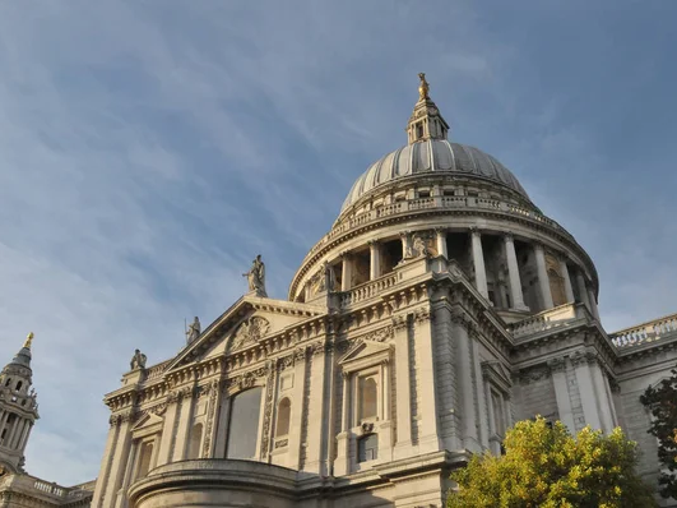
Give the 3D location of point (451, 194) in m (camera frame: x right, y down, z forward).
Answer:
(8.67, -4.53, 51.79)

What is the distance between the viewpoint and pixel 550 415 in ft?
99.1

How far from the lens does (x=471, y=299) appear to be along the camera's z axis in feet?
96.4

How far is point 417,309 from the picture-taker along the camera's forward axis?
1107 inches

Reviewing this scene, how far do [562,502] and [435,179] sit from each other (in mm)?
36628

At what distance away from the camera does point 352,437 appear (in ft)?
89.4

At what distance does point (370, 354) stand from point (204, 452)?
936cm

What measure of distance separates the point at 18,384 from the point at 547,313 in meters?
58.2

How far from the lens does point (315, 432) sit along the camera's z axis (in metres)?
28.0

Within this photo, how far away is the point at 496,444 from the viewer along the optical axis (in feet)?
87.6

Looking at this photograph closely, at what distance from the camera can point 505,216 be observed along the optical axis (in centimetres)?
4668

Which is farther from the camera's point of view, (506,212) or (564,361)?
(506,212)

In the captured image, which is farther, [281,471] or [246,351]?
[246,351]

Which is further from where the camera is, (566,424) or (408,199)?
(408,199)

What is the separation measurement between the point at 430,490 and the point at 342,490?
404 cm

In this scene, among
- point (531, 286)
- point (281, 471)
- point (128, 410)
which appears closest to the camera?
point (281, 471)

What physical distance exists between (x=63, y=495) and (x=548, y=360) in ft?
111

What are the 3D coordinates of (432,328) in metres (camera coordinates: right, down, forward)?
(3.81, 3.01, 27.39)

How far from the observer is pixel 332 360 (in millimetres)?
30088

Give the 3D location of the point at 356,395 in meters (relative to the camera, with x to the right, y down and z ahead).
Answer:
(0.76, 5.94, 28.65)

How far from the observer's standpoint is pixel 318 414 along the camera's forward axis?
28442mm

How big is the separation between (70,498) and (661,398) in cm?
3797

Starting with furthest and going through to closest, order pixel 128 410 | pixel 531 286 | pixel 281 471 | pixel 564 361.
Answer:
pixel 531 286 > pixel 128 410 > pixel 564 361 > pixel 281 471
